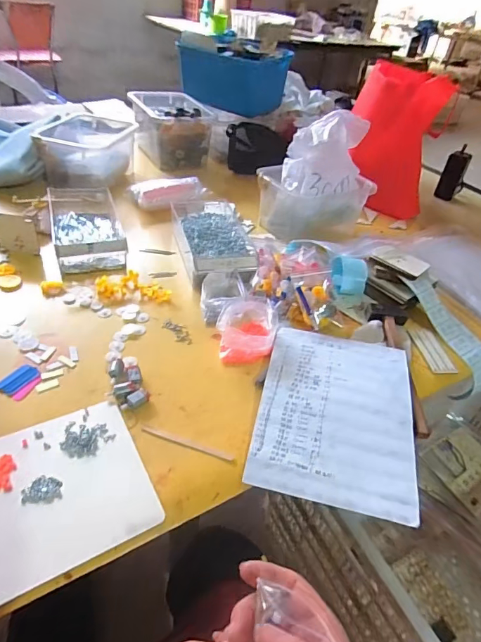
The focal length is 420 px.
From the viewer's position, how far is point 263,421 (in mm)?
543

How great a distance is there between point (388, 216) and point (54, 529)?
3.483 feet

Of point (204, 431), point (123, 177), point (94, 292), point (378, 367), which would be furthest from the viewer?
point (123, 177)

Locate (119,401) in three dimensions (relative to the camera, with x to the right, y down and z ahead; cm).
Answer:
(-16.0, 10.7, 55.0)

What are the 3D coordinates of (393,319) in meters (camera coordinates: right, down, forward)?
(0.267, -0.003, 0.724)

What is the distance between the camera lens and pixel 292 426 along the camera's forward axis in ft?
1.777

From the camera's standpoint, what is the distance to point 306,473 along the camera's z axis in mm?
500

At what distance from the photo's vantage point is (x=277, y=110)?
4.378 feet

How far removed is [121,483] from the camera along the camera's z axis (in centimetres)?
46.1

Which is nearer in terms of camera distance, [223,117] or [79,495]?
[79,495]

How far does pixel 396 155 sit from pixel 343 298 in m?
0.555

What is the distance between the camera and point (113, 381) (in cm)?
56.6

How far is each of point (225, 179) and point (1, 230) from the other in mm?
690

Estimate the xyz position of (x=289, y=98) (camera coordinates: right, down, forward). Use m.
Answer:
(0.170, -0.772, 1.440)

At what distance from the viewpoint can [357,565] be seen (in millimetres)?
564

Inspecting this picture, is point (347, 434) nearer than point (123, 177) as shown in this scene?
Yes

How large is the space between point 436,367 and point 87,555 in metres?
0.563

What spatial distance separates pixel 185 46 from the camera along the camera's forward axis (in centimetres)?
125.2

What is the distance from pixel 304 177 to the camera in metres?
0.892

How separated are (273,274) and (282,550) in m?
0.524

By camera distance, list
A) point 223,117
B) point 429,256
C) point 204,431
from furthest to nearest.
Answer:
point 223,117 > point 429,256 > point 204,431

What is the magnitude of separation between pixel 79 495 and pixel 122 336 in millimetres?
257

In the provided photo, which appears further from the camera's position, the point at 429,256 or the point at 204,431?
the point at 429,256
